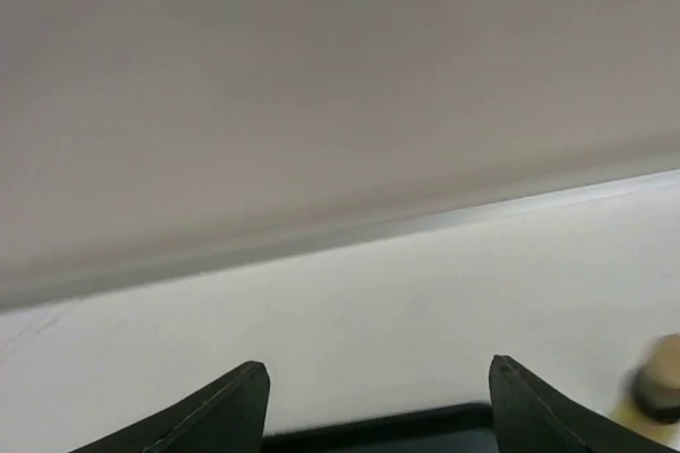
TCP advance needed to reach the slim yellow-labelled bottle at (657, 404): 6.5 cm
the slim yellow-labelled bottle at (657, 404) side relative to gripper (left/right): right
